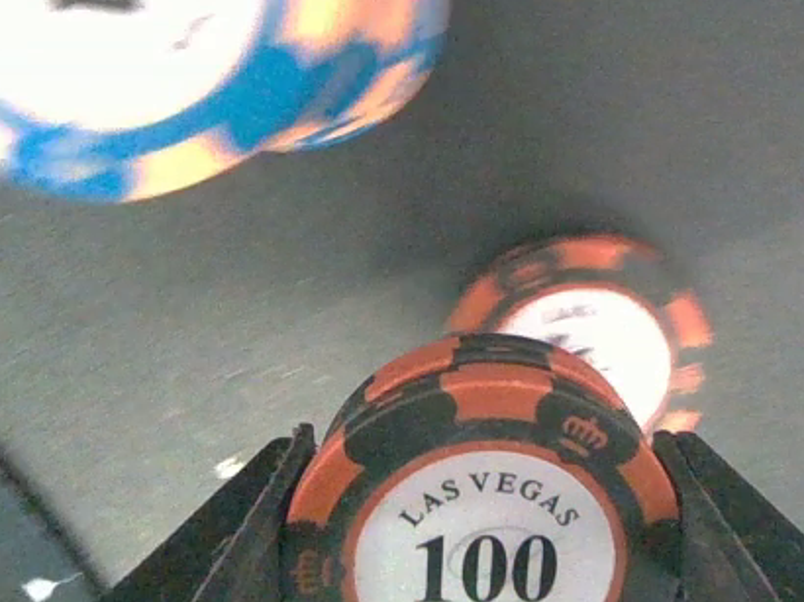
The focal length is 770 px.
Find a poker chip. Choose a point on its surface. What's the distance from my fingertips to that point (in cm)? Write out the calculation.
Where the fingertips would meet: pixel (481, 475), depth ≈ 9.6 cm
Poker chip: pixel (604, 299), depth ≈ 11.0 cm
Forward = object depth - fingertip depth = 11.0 - 9.6 = 1.4 cm
Right of the fingertips ≈ 1.8 cm
Down from the fingertips ≈ -2.0 cm
Total distance = √(forward² + right² + down²) = √(1.4² + 1.8² + (-2.0)²) = 3.0 cm
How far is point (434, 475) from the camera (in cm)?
7.3
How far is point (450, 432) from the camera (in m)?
0.073
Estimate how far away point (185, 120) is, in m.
0.063
